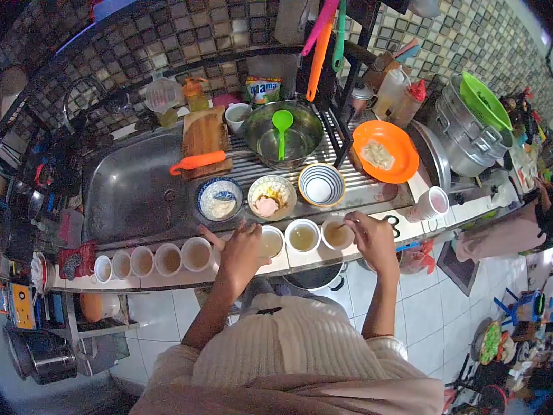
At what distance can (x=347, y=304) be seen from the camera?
1289 mm

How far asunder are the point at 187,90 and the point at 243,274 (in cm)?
57.7

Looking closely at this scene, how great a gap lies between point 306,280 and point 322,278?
3.81 inches

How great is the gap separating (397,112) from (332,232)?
51.0cm

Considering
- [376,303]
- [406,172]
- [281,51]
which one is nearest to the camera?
[376,303]

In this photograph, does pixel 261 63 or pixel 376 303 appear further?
pixel 261 63

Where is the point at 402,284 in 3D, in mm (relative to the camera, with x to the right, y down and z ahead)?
(899, 535, 1243)

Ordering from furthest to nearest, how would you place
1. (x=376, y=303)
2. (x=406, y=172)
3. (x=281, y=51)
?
(x=406, y=172) > (x=281, y=51) > (x=376, y=303)

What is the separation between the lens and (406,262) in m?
1.22

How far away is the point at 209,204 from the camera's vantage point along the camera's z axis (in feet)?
1.70

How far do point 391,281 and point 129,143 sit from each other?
0.91 m

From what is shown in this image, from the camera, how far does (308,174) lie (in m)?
0.52

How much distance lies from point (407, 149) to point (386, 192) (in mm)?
172

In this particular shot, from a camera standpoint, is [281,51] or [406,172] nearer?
[281,51]

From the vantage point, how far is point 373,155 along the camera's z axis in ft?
1.89

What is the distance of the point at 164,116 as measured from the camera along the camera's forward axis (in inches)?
24.39

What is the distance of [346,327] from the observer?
26.7 cm

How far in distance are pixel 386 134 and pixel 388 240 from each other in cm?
42.0

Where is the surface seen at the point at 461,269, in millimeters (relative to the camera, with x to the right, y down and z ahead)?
(1552, 502, 1219)

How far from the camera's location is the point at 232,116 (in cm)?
55.2

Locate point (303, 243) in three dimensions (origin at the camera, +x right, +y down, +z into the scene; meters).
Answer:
(0.057, 0.076, 0.448)

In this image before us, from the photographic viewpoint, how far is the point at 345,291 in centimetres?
125.5
